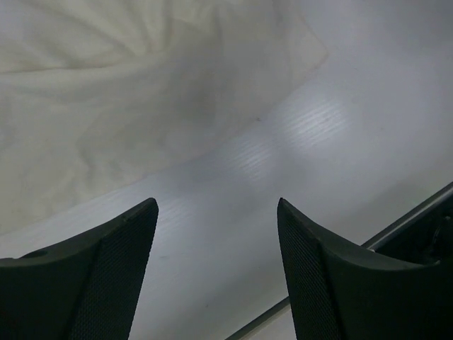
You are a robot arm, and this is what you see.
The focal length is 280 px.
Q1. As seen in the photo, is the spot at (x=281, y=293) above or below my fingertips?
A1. below

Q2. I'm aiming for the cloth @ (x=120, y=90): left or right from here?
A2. left

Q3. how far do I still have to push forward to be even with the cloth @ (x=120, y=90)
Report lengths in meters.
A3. 0.087

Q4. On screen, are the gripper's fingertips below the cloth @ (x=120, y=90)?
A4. yes

